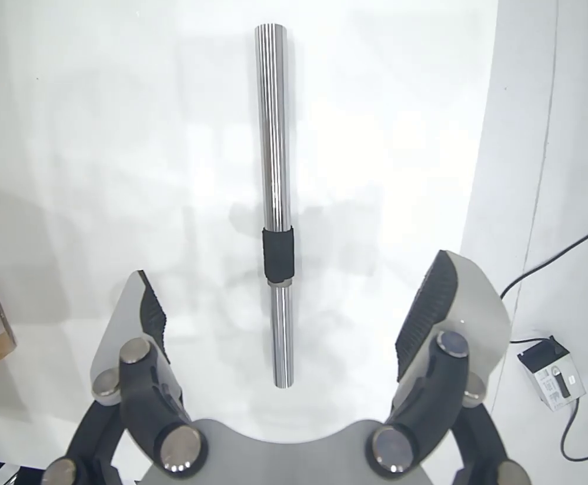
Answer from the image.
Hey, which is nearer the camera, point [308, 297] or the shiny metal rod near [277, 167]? shiny metal rod near [277, 167]
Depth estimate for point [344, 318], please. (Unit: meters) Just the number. 0.211
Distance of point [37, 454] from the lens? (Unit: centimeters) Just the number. 28.9
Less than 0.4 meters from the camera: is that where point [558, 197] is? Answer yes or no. no
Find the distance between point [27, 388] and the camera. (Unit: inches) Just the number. 10.0
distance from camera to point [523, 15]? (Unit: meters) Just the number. 0.629
